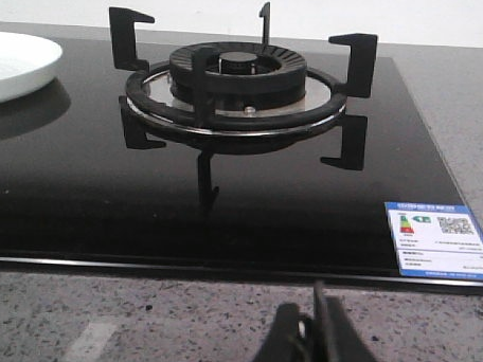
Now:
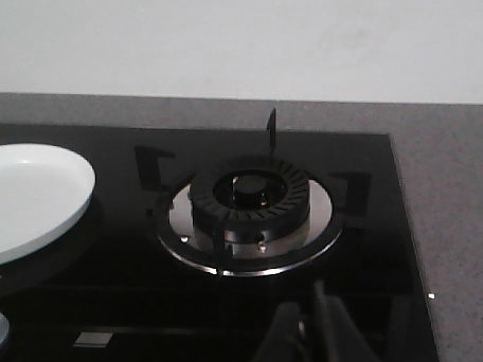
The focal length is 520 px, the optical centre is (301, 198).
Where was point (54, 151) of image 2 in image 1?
[21, 39]
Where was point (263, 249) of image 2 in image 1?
[251, 113]
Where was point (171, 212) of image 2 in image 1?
[147, 85]
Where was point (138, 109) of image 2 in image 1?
hidden
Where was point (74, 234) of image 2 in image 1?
[32, 100]
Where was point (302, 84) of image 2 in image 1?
[299, 21]
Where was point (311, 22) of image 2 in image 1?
out of view
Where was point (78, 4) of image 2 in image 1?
out of view
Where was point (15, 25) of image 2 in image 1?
out of view
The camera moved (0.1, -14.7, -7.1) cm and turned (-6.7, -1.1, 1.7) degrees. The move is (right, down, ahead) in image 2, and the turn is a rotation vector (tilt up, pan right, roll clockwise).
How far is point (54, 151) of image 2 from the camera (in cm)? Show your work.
Match in image 1: (21, 39)
Lens distortion: small
With the camera's turn undone = (21, 39) rotated by (6.7, 1.1, -1.7) degrees = (16, -19)
Disparity in y = -19 - 151 = -170 px
Pixels from centre = -19 - 198 = -217 px
Depth = (focal length × move down - pixels from centre × move ahead) / disparity = (520 × (-14.7) - (-217) × (-7.1)) / (-170) = (-7644 - 1540.7) / (-170) = -9184.7 / (-170) = 54.0 cm
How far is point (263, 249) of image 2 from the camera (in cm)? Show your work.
Match in image 1: (251, 113)
Lens distortion: small
With the camera's turn undone = (251, 113) rotated by (6.7, 1.1, -1.7) degrees = (256, 51)
Disparity in y = 51 - 249 = -198 px
Pixels from centre = 51 - 198 = -147 px
Depth = (focal length × move down - pixels from centre × move ahead) / disparity = (520 × (-14.7) - (-147) × (-7.1)) / (-198) = (-7644 - 1043.7) / (-198) = -8687.7 / (-198) = 43.9 cm
